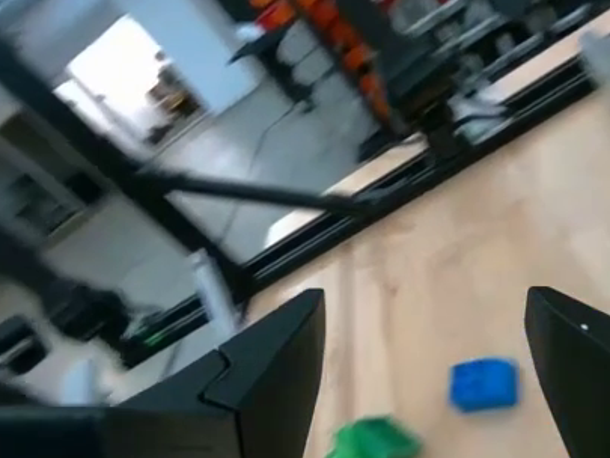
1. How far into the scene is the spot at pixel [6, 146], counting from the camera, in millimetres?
5023 millimetres
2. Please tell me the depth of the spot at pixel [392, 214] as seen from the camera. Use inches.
25.3 inches
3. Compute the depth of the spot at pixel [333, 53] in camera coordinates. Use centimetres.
259.3 centimetres
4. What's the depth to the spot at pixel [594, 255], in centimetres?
37.3 centimetres
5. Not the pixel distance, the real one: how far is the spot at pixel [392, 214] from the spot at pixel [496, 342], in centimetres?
28.8 centimetres
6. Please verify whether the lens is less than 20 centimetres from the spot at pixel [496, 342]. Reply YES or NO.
NO
